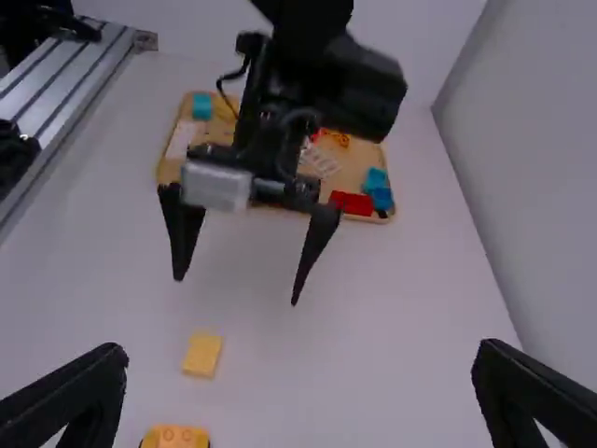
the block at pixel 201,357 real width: 33 mm
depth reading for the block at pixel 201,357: 382 mm
